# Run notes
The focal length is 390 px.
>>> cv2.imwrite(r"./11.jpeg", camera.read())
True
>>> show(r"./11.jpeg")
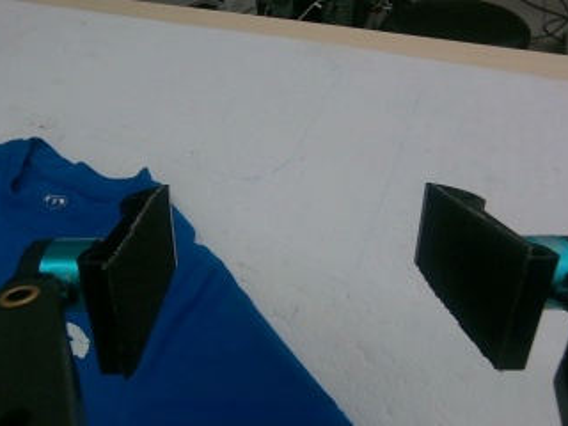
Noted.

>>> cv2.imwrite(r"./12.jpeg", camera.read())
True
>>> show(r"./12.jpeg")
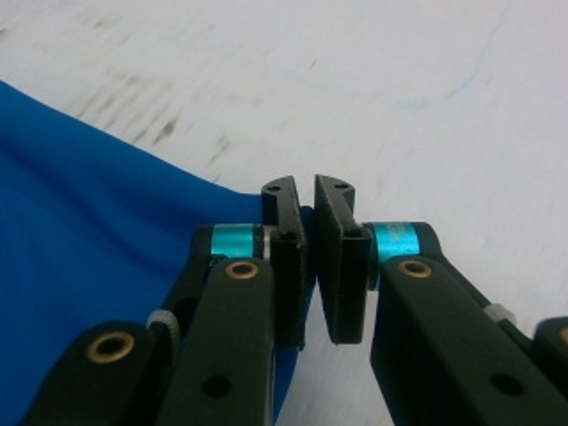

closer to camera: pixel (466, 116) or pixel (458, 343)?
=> pixel (458, 343)
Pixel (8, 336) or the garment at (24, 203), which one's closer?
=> pixel (8, 336)
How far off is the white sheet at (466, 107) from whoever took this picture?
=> 180 mm
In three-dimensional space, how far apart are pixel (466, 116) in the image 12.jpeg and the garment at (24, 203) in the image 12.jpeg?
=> 209 mm
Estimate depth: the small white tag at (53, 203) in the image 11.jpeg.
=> 257 mm
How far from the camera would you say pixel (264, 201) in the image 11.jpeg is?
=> 263 mm
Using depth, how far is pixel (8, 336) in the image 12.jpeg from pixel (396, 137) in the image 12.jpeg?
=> 172 mm
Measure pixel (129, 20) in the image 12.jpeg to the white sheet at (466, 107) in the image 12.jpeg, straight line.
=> 216 mm
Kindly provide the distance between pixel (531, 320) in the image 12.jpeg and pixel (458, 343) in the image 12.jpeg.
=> 90 mm
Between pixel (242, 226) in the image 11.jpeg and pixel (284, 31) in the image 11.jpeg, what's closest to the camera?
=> pixel (242, 226) in the image 11.jpeg
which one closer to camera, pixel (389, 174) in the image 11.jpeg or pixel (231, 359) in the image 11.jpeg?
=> pixel (231, 359) in the image 11.jpeg
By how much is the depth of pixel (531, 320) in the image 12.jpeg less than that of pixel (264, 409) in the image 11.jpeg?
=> 51 mm
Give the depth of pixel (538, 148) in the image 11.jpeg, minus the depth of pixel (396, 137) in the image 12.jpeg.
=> 110 mm
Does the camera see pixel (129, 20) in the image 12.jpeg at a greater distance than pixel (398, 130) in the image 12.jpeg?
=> yes
